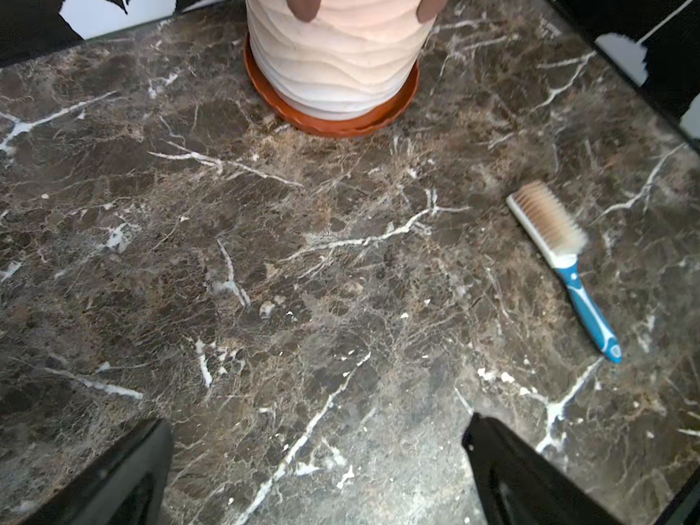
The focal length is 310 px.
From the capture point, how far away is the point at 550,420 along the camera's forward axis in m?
0.323

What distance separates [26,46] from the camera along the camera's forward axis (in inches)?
12.69

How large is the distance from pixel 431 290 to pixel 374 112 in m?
0.200

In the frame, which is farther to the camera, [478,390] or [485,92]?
[485,92]

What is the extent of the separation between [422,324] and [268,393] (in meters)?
0.161

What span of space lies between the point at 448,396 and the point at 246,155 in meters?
0.313

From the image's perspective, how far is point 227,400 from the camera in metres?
0.264

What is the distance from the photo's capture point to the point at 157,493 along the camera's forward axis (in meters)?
0.086

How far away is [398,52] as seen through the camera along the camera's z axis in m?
0.302

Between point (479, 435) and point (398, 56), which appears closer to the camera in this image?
point (479, 435)

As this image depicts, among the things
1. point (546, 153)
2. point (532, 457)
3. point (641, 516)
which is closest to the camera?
point (532, 457)

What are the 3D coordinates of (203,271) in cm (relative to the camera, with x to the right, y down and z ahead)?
(-14.4, 0.8, 29.2)

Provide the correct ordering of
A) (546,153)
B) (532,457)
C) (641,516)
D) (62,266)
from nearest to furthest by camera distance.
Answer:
(532,457) → (62,266) → (641,516) → (546,153)

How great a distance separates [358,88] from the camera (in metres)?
0.319

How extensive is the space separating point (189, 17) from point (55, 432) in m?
0.456

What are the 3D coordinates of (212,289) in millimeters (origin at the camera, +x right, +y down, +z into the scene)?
(-133, 24, 289)

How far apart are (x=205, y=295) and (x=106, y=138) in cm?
20.1

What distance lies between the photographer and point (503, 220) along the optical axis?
0.385 meters

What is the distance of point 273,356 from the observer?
0.284 m

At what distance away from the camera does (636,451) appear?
1.093 ft

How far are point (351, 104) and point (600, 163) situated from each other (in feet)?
1.138

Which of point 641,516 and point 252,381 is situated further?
point 641,516

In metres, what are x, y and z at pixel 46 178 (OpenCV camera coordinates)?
(-0.309, -0.080, 0.284)
